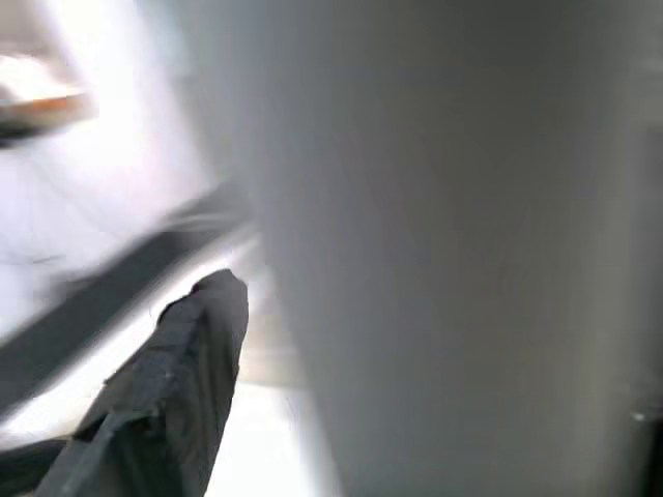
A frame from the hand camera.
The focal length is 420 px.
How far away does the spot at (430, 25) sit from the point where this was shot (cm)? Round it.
Maybe 6 centimeters.
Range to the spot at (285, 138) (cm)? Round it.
Its depth is about 8 centimeters.
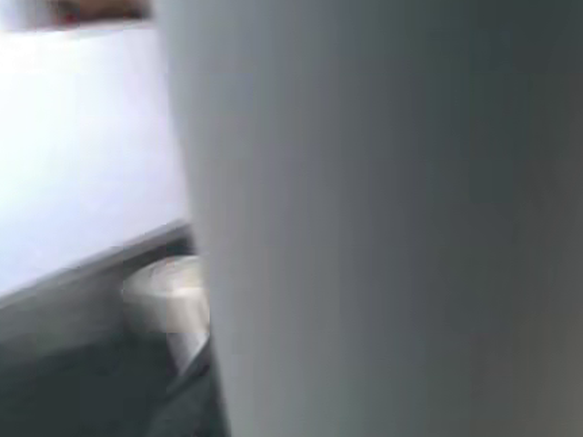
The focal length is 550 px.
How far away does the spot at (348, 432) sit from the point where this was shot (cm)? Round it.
Maybe 6 centimeters.
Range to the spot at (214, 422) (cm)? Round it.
Its depth is about 7 centimeters.
